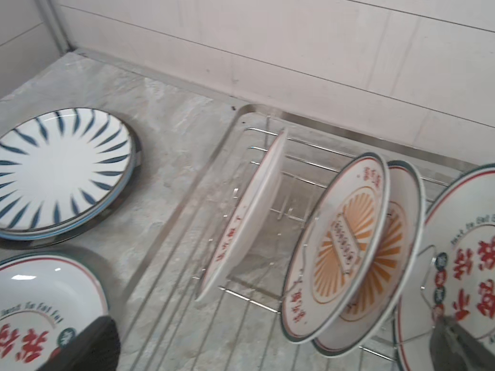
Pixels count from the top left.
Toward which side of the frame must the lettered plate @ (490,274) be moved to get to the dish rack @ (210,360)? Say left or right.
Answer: left
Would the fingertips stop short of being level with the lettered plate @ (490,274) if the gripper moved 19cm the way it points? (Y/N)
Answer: N
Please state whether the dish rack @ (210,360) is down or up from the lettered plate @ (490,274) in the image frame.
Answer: down
